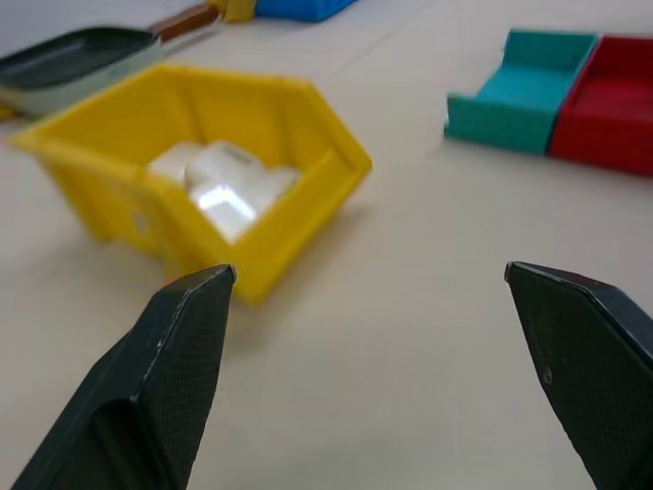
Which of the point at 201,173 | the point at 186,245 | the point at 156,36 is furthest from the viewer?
the point at 156,36

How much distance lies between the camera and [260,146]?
274 mm

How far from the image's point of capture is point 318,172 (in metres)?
0.224

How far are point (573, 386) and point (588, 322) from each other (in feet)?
0.046

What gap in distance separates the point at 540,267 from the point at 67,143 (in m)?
0.268

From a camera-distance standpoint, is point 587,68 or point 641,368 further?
point 587,68

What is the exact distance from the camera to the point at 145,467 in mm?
61

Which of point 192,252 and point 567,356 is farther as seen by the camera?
point 192,252

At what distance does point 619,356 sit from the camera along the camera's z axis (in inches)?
2.50

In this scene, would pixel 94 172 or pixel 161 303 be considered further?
pixel 94 172

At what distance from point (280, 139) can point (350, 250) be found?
0.282 ft

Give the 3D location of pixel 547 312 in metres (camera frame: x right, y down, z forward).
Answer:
(0.046, 0.013, 0.082)

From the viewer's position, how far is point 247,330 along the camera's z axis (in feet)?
0.698

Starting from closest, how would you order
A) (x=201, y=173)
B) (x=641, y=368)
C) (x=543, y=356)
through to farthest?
(x=641, y=368) < (x=543, y=356) < (x=201, y=173)

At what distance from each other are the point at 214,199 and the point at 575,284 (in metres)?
0.212

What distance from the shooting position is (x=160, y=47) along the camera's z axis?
487 millimetres

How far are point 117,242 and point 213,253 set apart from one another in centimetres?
13.2

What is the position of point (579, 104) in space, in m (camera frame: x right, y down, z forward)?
(0.204, -0.115, 0.319)

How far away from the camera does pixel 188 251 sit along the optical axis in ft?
0.611

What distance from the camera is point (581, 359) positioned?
2.86 inches

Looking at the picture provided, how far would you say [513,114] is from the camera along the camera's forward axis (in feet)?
0.912

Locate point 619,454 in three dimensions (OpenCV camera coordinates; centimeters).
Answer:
(4.7, 3.3, 6.4)
